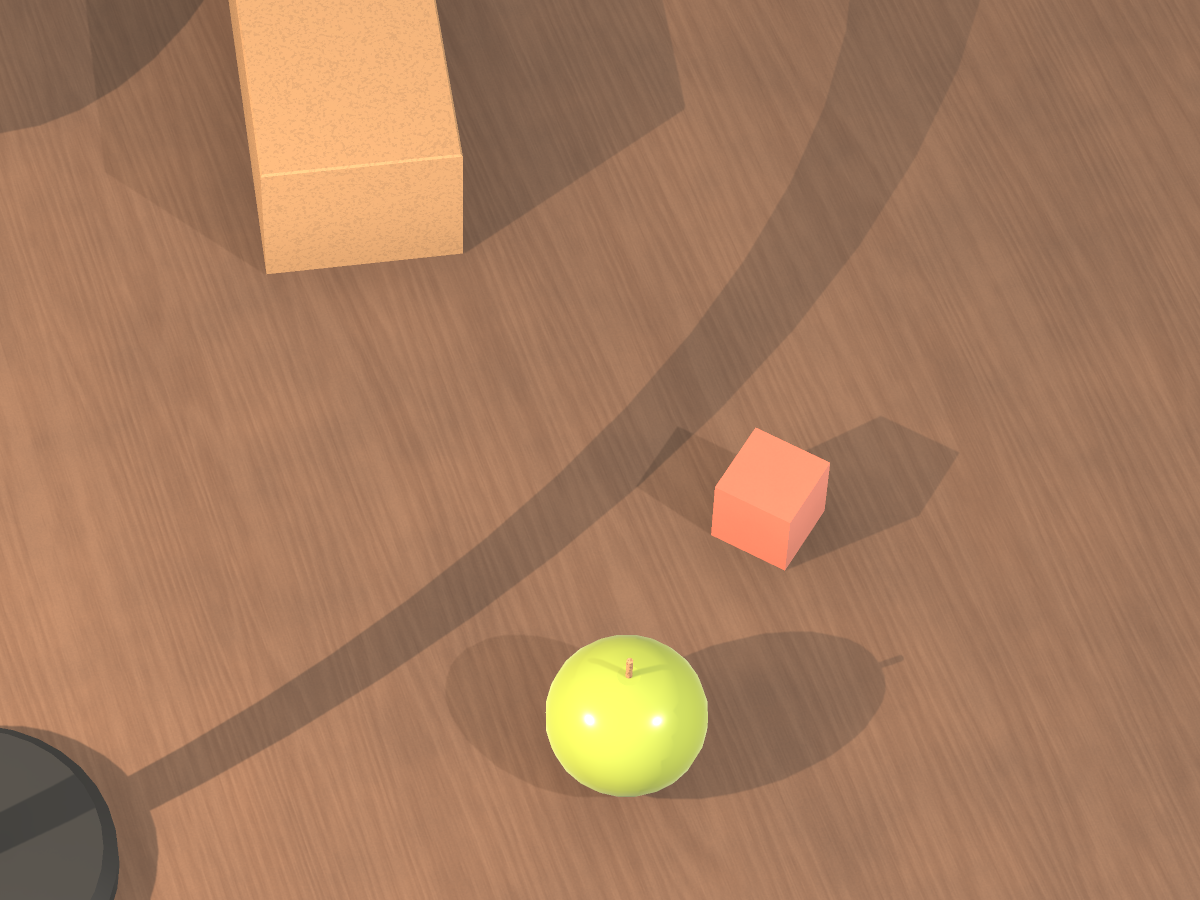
**Question:** Length of the straight line joining the block at 770,498 and pixel 414,192?
**Answer:** roughly 0.6 feet

**Question:** What depth would a depth sensor at the camera report for pixel 1017,441?
**Answer:** roughly 5.7 feet

**Question:** what is distance of the block at 770,498 to the camera
**Answer:** roughly 5.5 feet

